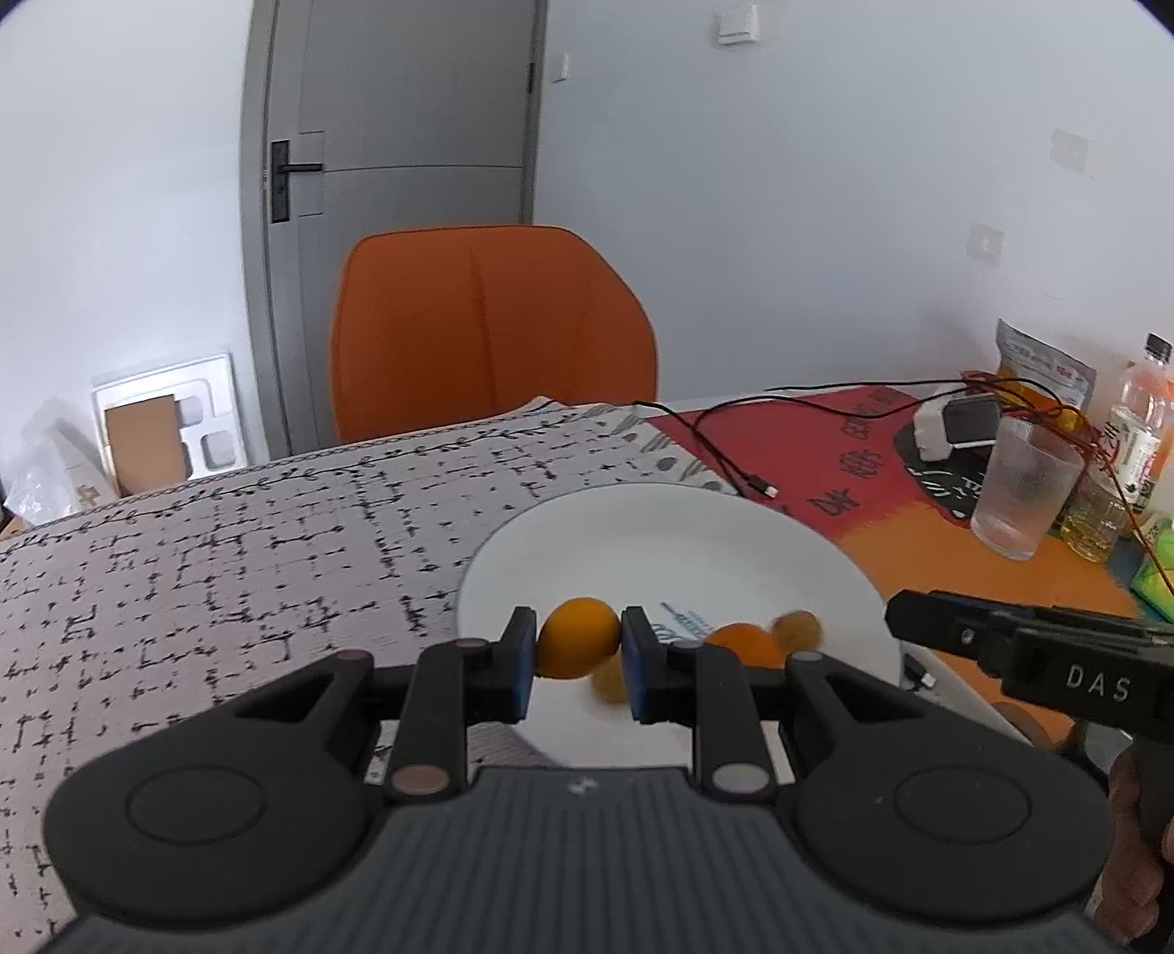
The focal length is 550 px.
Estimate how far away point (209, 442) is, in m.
1.350
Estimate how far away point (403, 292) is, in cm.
62.4
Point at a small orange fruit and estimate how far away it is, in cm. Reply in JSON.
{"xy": [580, 634], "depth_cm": 13.1}
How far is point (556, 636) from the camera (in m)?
0.131
